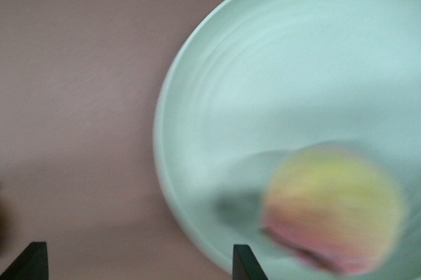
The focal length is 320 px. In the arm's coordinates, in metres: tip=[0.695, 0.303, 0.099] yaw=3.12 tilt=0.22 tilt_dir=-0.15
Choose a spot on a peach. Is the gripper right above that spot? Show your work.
Peach: at (332, 210)
Where the gripper would land: (171, 204)
Gap right in the picture ≈ 0.104 m
Gap up in the picture ≈ 0.013 m
Picture right, in the arm's axes = (cos(yaw), sin(yaw)) = (cos(3.12), sin(3.12)) = (-1.000, 0.022)
Picture up, in the arm's axes = (-sin(yaw), cos(yaw)) = (-0.022, -1.000)
Move = gap right × picture right + gap up × picture up = 0.104 × (-1.000, 0.022) + 0.013 × (-0.022, -1.000) = (-0.104, -0.011) m
Target = tip + move = (0.695, 0.303) + (-0.104, -0.011) = (0.591, 0.292) m
Distance to move = √((-0.104)² + (-0.011)²) = 0.105 m
Lined up (within 0.02 m)? 0.105 ≥ 0.02, so no
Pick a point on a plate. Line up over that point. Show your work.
Plate: at (292, 62)
Where the gripper would land: (171, 204)
Gap right in the picture ≈ 0.090 m
Gap up in the picture ≈ 0.106 m
Picture right, in the arm's axes = (cos(yaw), sin(yaw)) = (cos(3.12), sin(3.12)) = (-1.000, 0.022)
Picture up, in the arm's axes = (-sin(yaw), cos(yaw)) = (-0.022, -1.000)
Move = gap right × picture right + gap up × picture up = 0.090 × (-1.000, 0.022) + 0.106 × (-0.022, -1.000) = (-0.092, -0.104) m
Target = tip + move = (0.695, 0.303) + (-0.092, -0.104) = (0.603, 0.199) m
Distance to move = √((-0.092)² + (-0.104)²) = 0.139 m
Lined up to begin with (within 0.02 m)? 0.139 ≥ 0.02, so no
